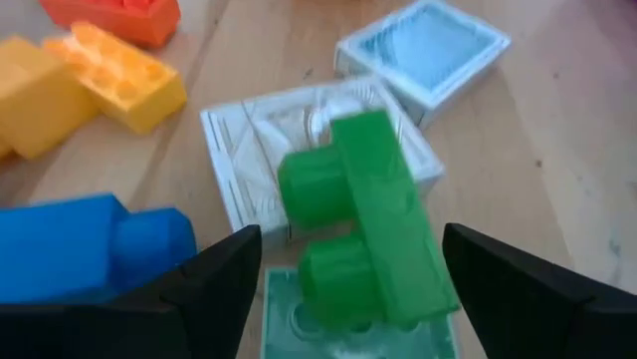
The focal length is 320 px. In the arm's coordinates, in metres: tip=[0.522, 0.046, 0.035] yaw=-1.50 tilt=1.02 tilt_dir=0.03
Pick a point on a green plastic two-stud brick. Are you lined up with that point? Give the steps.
Green plastic two-stud brick: at (359, 224)
Spot straight below the gripper: (352, 235)
Gap right in the picture ≈ 0.000 m
Gap up in the picture ≈ -0.006 m (measured parallel to the ground, though from here the point appears above the landing spot)
Picture right, in the arm's axes = (cos(yaw), sin(yaw)) = (cos(-1.50), sin(-1.50)) = (0.071, -0.997)
Picture up, in the arm's axes = (-sin(yaw), cos(yaw)) = (0.997, 0.071)
Move = gap right × picture right + gap up × picture up = 0.000 × (0.071, -0.997) + (-0.006) × (0.997, 0.071) = (-0.006, 0.000) m
Goal = tip + move = (0.522, 0.046) + (-0.006, 0.000) = (0.516, 0.046) m
Length of the move = √((-0.006)² + 0.000²) = 0.006 m
Lined up (within 0.02 m)? 0.006 < 0.02, so yes
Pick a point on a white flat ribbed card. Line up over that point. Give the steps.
White flat ribbed card: at (253, 135)
Spot straight below the gripper: (352, 235)
Gap right in the picture ≈ -0.040 m
Gap up in the picture ≈ 0.047 m
Picture right, in the arm's axes = (cos(yaw), sin(yaw)) = (cos(-1.50), sin(-1.50)) = (0.071, -0.997)
Picture up, in the arm's axes = (-sin(yaw), cos(yaw)) = (0.997, 0.071)
Move = gap right × picture right + gap up × picture up = -0.040 × (0.071, -0.997) + 0.047 × (0.997, 0.071) = (0.044, 0.043) m
Goal = tip + move = (0.522, 0.046) + (0.044, 0.043) = (0.566, 0.089) m
Length of the move = √(0.044² + 0.043²) = 0.062 m
Lined up before the move (within 0.02 m)? 0.062 ≥ 0.02, so no
